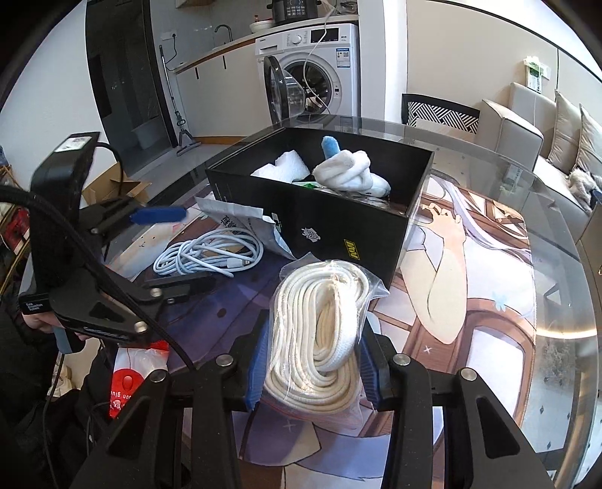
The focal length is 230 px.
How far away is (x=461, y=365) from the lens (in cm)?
12.3

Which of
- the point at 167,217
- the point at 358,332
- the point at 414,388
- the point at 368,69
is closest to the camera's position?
the point at 414,388

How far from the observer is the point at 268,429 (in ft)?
0.363

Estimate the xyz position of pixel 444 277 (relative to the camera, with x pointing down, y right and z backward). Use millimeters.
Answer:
(14, 113, -173)

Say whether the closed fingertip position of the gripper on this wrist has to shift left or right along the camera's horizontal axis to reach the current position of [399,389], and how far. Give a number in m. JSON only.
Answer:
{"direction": "right", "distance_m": 0.029}

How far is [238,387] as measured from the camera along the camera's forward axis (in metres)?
0.067

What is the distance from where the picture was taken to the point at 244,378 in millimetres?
70

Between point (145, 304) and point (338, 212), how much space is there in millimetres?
136

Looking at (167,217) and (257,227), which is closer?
(257,227)

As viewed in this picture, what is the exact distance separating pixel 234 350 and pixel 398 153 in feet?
0.701

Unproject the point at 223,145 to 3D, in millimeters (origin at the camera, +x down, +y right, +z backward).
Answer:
(-1034, -792, -1782)

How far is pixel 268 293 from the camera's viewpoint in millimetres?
179

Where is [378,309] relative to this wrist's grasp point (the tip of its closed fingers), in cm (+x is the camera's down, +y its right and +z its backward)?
(-0.2, 4.8, -3.2)

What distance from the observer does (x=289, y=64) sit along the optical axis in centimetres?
89.6

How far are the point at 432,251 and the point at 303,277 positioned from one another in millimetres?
135

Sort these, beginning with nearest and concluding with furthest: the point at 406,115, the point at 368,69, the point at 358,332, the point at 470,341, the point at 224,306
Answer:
1. the point at 358,332
2. the point at 470,341
3. the point at 224,306
4. the point at 368,69
5. the point at 406,115

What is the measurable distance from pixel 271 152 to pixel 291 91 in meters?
0.857

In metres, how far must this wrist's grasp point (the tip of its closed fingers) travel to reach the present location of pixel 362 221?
0.066

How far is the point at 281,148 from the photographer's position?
25.3 cm

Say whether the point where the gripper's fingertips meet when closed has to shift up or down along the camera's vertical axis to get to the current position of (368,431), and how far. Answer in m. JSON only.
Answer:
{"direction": "down", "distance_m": 0.063}

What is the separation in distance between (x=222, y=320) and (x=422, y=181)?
6.99 inches

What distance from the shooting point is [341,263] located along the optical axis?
126 mm

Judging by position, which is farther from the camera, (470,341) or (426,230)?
(426,230)

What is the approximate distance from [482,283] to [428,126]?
60.53 inches

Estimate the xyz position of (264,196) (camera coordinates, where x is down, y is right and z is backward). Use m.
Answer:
(-0.048, -0.035, -0.167)

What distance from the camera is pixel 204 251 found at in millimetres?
180

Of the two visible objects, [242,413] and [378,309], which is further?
[378,309]
